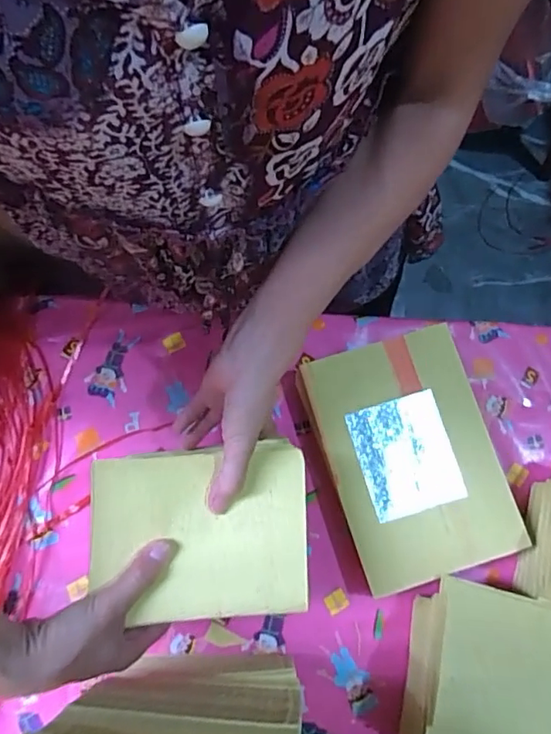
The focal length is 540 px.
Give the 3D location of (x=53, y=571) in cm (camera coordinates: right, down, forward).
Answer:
(-21.5, 19.9, 55.5)

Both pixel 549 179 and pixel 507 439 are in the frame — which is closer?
pixel 507 439

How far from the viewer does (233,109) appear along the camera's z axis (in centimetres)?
23.9

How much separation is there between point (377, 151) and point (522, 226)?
126.7 cm

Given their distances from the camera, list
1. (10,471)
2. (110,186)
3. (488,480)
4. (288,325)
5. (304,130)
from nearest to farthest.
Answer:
(304,130), (110,186), (288,325), (488,480), (10,471)

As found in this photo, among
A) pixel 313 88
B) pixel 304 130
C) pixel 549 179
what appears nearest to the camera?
pixel 313 88

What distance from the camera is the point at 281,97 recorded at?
0.230 meters

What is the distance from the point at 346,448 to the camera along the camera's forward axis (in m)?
0.532

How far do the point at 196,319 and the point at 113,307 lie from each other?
8.9 centimetres

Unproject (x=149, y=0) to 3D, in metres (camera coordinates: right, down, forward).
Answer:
(-0.045, -0.132, 0.196)

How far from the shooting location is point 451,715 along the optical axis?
438 millimetres

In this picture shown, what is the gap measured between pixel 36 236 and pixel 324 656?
0.455 metres

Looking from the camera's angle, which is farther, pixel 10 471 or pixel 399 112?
pixel 10 471

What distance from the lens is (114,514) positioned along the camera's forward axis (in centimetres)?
42.5

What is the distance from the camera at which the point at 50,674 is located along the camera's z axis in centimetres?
36.6

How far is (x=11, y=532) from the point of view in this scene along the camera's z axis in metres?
0.552

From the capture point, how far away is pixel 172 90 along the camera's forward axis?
9.16 inches

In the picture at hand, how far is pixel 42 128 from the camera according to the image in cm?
23.3

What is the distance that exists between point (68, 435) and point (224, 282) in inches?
11.11

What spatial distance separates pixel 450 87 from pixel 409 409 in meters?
0.304

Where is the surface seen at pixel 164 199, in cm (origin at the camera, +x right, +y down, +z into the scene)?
(-6.1, -9.3, 30.3)

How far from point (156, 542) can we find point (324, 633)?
21.7 cm

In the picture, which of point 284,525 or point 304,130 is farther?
point 284,525
